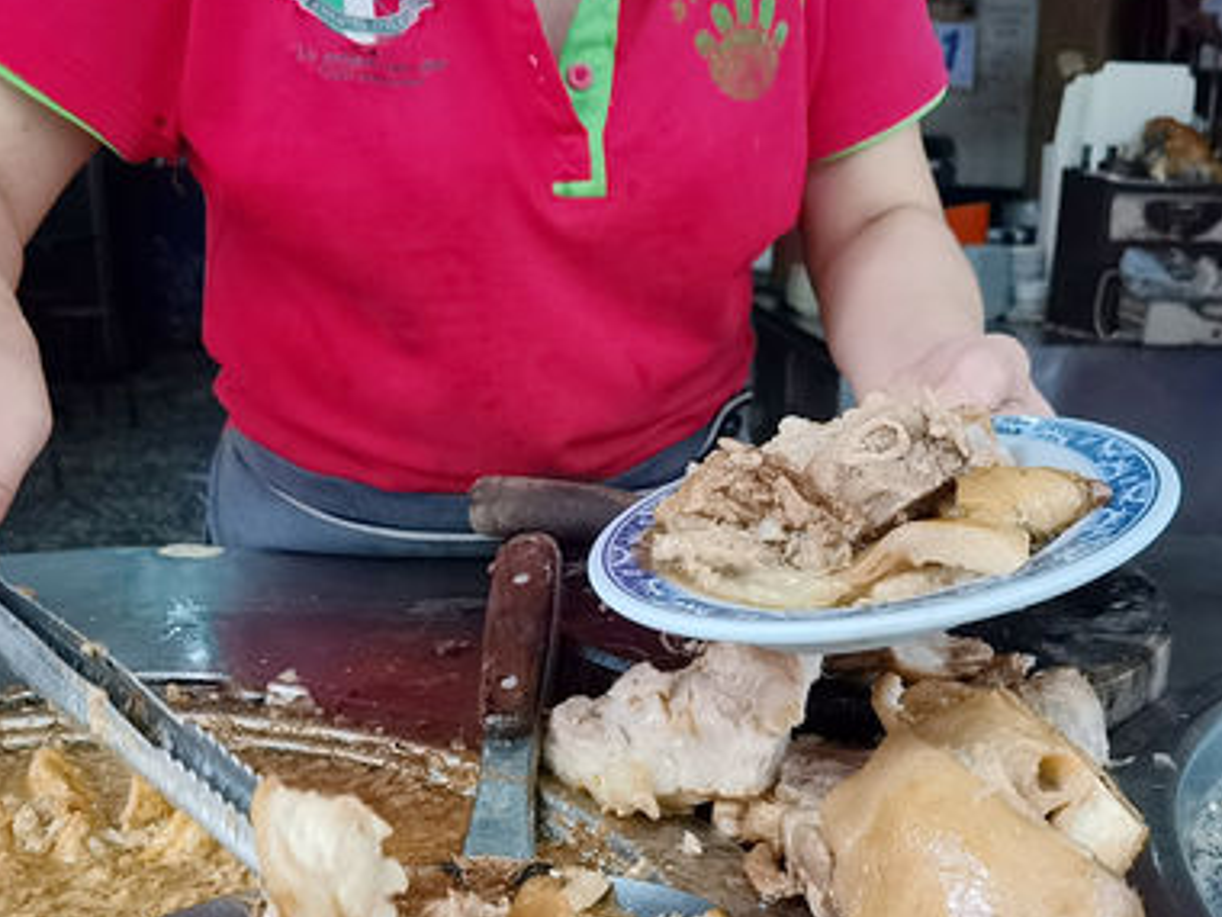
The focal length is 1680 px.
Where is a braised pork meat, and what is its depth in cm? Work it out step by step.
Position in the image: (860, 509)
Opposite edges: (647, 535), (1101, 484)
Apparent size = sqrt((1101 - 647)^2 + (535 - 484)^2) = 457 px
Physical size ≈ 17.9 cm
Distance = focal length * physical size / apparent size = 1680 * 17.9 / 457 = 65.8 cm
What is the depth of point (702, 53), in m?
0.85
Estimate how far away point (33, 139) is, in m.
0.81
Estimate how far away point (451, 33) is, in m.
0.81
